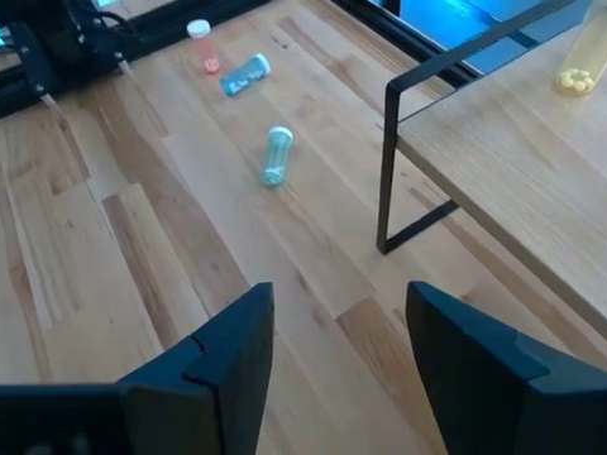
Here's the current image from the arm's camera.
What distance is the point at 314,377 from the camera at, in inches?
It's about 12 inches away.
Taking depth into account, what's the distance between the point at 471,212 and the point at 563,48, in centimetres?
My estimate is 15 centimetres.
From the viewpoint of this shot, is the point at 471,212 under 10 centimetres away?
no
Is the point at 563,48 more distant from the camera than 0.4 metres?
no
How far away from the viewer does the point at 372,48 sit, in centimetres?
53 centimetres.
